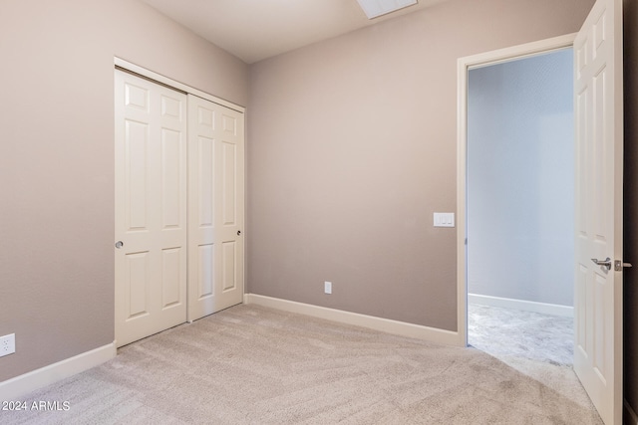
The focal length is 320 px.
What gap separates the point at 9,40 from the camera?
1.96 m

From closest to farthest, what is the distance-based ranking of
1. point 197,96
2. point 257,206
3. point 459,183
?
point 459,183, point 197,96, point 257,206

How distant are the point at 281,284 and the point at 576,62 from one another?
3240mm

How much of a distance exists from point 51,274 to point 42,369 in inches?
24.3

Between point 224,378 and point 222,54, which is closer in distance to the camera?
point 224,378

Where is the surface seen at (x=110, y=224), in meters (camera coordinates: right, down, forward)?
(-1.62, 0.09, 2.50)

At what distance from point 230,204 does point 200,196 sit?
430 mm

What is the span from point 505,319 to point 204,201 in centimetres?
341

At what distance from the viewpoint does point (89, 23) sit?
7.71ft

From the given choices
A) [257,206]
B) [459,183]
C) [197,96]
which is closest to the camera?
[459,183]

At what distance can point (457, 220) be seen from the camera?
2688mm

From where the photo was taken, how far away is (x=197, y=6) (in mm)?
2756

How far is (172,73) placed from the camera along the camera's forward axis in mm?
2998

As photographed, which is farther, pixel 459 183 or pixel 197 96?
pixel 197 96

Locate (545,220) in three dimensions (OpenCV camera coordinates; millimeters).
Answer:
(2512, 88, 3561)

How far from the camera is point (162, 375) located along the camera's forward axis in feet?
7.29

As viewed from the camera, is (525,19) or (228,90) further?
(228,90)

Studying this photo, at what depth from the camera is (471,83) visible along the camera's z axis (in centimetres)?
393

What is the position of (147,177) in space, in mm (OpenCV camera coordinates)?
(-1527, -310, 2855)

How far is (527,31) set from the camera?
243 centimetres

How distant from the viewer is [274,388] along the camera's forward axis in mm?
2070

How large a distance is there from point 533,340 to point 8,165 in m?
4.12

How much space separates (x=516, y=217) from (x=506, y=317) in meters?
1.13
